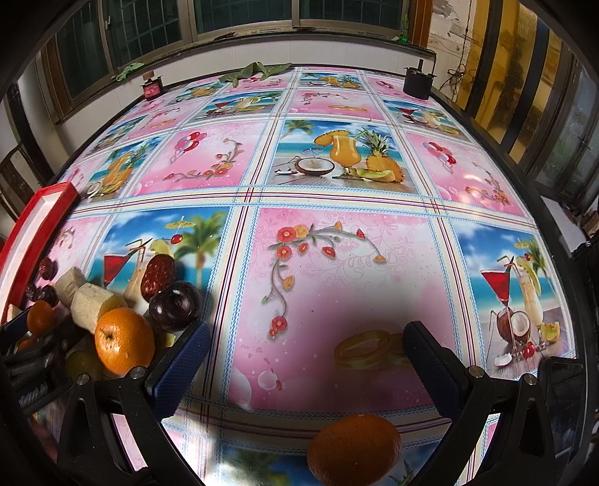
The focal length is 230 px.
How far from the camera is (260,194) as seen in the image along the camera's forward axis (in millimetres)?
166

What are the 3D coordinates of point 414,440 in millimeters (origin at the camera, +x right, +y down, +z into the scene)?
(54, 91, 78)

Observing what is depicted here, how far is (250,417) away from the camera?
0.289ft

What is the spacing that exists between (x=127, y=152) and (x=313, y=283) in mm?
330

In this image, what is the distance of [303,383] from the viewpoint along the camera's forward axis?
0.324ft

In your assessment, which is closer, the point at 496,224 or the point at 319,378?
the point at 319,378

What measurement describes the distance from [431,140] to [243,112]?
0.25 metres

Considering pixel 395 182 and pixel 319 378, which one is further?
pixel 395 182

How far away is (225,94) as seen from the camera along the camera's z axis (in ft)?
1.09

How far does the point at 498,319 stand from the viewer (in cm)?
11.0

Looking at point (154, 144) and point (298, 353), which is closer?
point (298, 353)

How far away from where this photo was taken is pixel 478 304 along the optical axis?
0.385ft

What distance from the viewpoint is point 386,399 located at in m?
0.09

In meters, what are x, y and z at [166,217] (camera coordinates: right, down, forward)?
(-0.110, -0.032, 0.157)

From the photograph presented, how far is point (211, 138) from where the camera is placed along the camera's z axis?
22.3 cm

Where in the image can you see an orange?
(354, 449)

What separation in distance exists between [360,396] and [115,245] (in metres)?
0.20

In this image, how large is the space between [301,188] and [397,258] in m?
0.09
